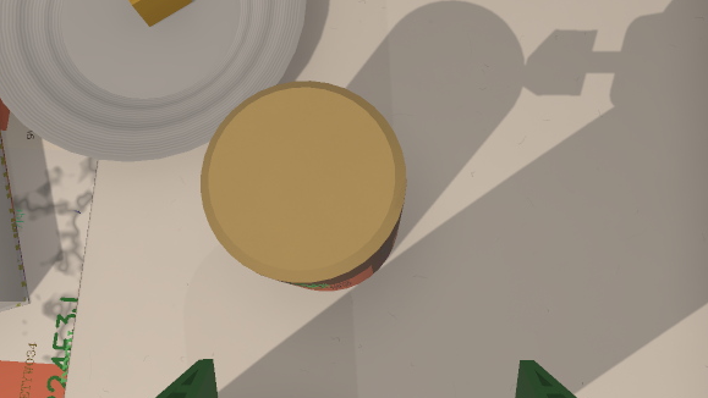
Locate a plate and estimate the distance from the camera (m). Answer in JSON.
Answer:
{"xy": [130, 66], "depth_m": 0.341}

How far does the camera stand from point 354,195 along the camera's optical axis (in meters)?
0.215

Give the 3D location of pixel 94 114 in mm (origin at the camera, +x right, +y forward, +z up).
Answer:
(-138, 330, 45)

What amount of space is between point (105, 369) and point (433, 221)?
0.184 meters

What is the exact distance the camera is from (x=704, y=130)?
0.325 meters

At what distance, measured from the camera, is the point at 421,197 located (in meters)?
0.325

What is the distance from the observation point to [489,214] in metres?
0.322

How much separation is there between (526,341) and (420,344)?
53 mm

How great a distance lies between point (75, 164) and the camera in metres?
0.336

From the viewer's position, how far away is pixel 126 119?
329 millimetres

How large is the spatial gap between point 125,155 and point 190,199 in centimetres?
4.0

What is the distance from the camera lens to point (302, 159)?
0.218m

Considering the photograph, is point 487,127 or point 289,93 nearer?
point 289,93

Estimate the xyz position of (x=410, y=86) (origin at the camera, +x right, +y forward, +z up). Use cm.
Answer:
(3.1, 33.6, 6.2)

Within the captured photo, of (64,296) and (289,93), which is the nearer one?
(289,93)

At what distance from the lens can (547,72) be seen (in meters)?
0.334

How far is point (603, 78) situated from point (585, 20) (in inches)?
1.38

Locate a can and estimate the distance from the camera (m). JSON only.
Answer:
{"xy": [306, 186], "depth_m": 0.216}
